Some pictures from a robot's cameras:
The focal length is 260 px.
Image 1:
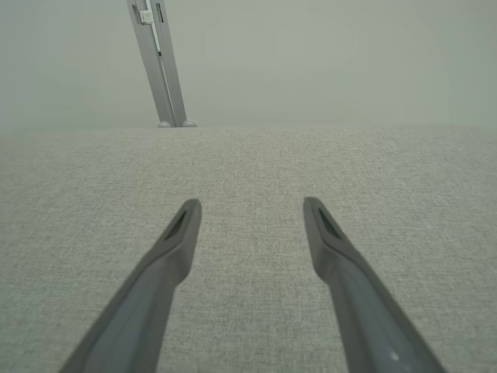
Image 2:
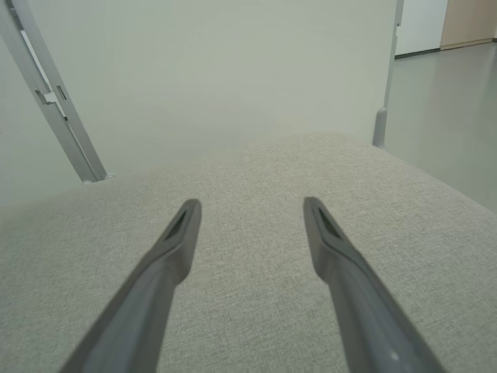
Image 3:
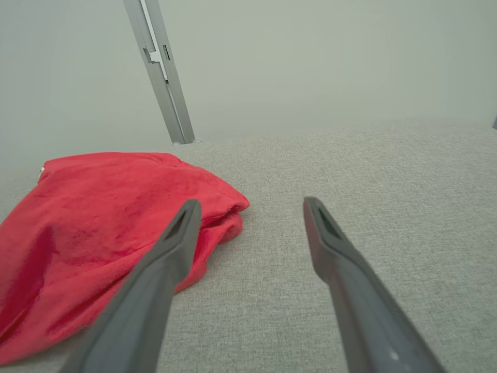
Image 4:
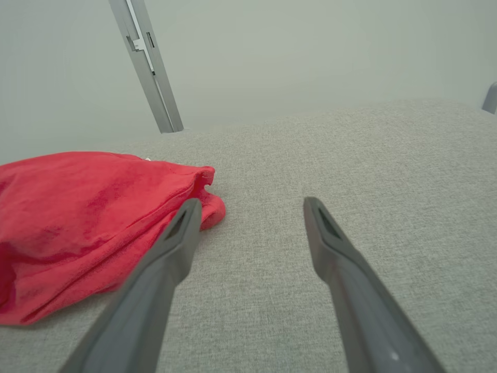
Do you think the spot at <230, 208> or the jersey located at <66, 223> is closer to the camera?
The jersey located at <66, 223>.
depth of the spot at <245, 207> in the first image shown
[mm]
204 mm.
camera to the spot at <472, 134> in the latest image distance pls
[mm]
301 mm.
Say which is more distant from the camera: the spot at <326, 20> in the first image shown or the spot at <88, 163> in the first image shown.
The spot at <326, 20> in the first image shown.
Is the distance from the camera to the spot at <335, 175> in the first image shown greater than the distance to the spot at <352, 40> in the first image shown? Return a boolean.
False
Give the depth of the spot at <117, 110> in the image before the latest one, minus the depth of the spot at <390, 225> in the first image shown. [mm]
531 mm.
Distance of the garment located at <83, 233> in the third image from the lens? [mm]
181 mm.
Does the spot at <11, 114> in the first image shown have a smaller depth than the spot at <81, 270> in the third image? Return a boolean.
False
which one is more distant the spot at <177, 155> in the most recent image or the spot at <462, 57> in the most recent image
The spot at <462, 57> in the most recent image.
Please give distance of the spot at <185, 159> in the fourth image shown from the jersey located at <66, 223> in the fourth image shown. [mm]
173 mm.
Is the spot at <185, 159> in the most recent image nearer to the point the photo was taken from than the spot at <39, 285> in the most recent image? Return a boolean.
False
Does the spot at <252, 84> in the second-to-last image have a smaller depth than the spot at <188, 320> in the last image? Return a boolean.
False
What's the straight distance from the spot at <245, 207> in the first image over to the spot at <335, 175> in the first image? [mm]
93 mm.
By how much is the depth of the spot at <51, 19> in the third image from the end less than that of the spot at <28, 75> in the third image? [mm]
115 mm.
